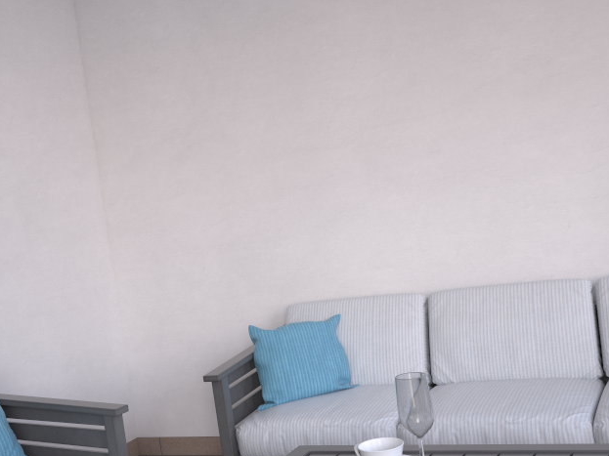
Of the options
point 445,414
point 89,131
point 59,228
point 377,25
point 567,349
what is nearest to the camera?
point 445,414

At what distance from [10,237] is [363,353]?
1.69 meters

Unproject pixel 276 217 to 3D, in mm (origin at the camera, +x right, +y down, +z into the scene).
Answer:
(-138, -53, 4200)

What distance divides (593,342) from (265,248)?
1571mm

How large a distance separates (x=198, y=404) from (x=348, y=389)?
110 cm

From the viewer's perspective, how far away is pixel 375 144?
3968 millimetres

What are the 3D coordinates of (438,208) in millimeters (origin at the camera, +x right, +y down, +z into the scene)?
(590, -88, 3882)

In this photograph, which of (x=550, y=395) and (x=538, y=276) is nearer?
(x=550, y=395)

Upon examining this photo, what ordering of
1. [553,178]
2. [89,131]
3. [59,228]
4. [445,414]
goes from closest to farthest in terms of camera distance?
[445,414] → [553,178] → [59,228] → [89,131]

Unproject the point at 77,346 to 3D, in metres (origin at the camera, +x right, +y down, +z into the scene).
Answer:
(-1.13, 0.59, 4.28)

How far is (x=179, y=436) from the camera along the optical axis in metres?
4.54

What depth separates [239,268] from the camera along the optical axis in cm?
431

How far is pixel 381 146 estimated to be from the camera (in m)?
3.96

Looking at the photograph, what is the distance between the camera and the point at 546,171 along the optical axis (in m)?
3.69

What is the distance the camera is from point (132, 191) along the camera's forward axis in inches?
178

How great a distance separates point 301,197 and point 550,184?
1.13m

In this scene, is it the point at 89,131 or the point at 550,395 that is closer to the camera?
the point at 550,395

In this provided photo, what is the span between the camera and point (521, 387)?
3319 mm

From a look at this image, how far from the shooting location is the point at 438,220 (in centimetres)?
389

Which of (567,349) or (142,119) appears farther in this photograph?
(142,119)

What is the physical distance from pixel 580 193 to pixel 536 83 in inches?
19.4

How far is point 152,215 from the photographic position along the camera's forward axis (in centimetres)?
448

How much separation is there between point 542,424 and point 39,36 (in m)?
2.97
